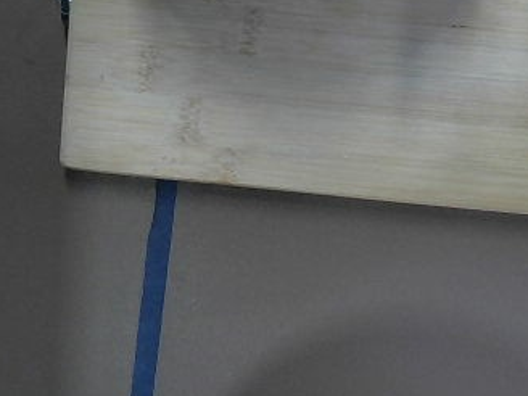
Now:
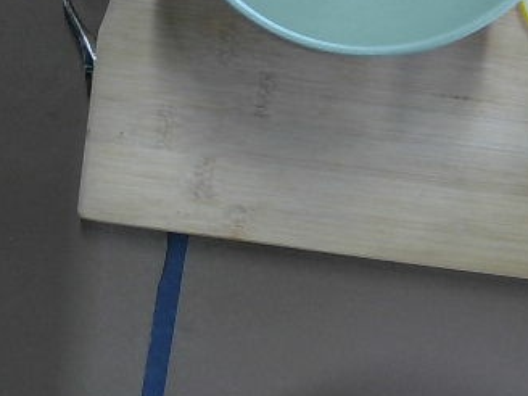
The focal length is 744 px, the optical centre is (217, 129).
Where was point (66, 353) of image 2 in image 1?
[56, 308]
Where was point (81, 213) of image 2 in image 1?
[63, 162]
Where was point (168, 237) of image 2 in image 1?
[156, 184]
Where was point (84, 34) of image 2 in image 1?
out of view
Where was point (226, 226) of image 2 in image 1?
[215, 170]
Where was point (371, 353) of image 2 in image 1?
[371, 297]
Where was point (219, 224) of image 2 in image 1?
[208, 168]
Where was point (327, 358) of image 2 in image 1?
[326, 304]
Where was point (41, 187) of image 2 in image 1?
[21, 137]
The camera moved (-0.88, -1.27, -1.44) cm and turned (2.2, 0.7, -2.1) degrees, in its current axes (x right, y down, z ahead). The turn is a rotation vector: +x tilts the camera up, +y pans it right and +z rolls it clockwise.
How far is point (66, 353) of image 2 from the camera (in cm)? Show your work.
Same point in image 1: (56, 308)
Lens distortion: small
With the camera's turn undone = (56, 308) rotated by (-2.2, -0.7, 2.1) degrees = (38, 333)
Parallax in x = 38 - 66 = -28 px
Pixels from centre = 38 - 217 = -179 px
Depth = (focal length * move right - pixels from centre * move ahead) / parallax = (744 * (-0.88) - (-179) * (-1.44)) / (-28) = (-654.72 - 257.76) / (-28) = -912.48 / (-28) = 32.6 cm
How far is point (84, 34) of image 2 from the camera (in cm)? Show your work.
Same point in image 1: out of view, so can't triangulate
Depth by eye: about 31.7 cm
